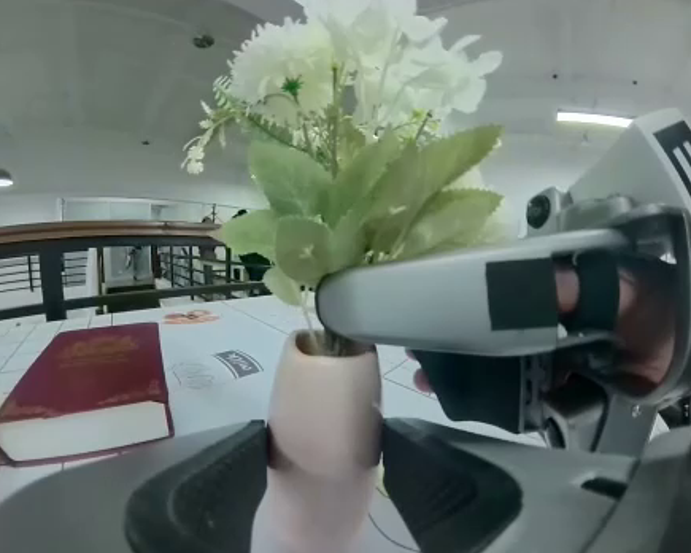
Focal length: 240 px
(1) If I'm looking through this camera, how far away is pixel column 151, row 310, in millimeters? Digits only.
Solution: 485
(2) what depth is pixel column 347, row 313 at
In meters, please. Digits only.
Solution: 0.074
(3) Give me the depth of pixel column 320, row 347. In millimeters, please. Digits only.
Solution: 88
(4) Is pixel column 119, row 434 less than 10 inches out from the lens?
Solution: Yes.
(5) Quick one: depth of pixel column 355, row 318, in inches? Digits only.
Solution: 2.8
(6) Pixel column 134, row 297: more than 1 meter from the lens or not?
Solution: No.
